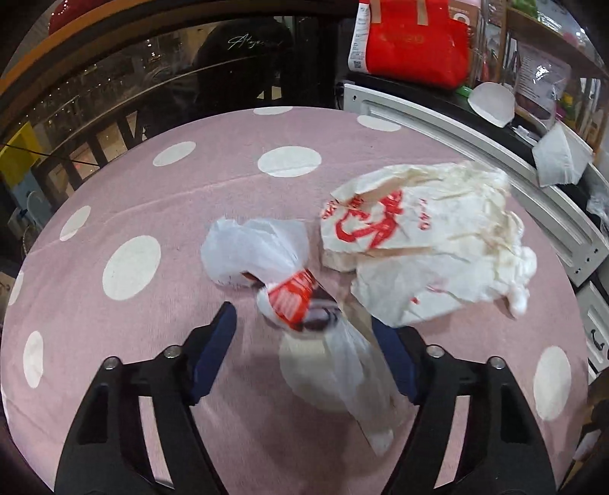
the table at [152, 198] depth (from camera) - 218 mm
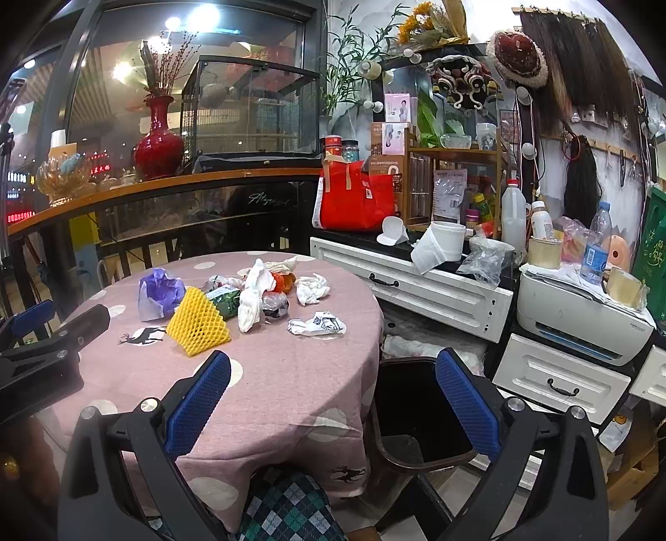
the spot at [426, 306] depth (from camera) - 702 mm
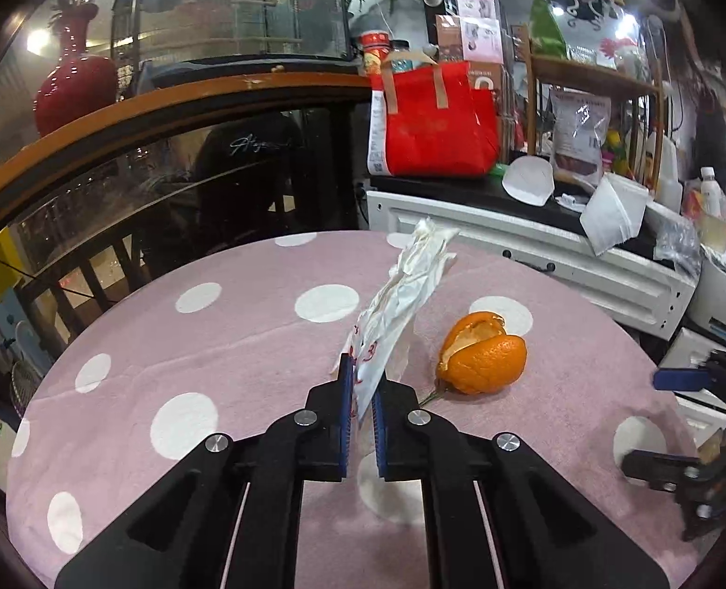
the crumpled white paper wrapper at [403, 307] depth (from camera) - 128 mm
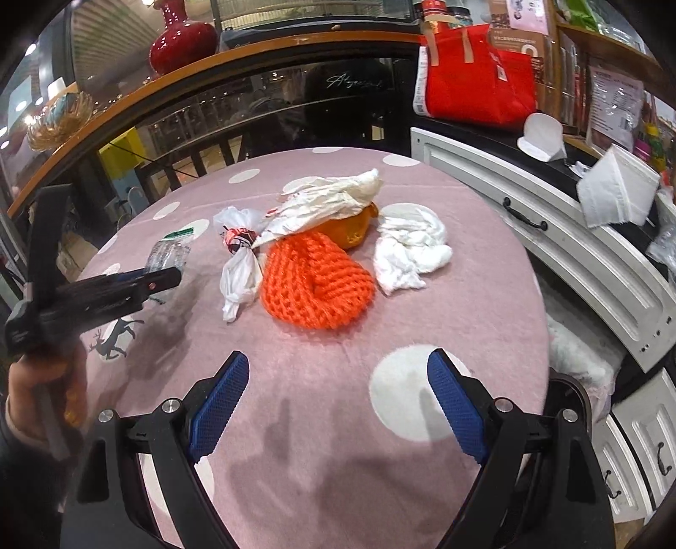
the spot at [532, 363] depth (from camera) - 142 mm
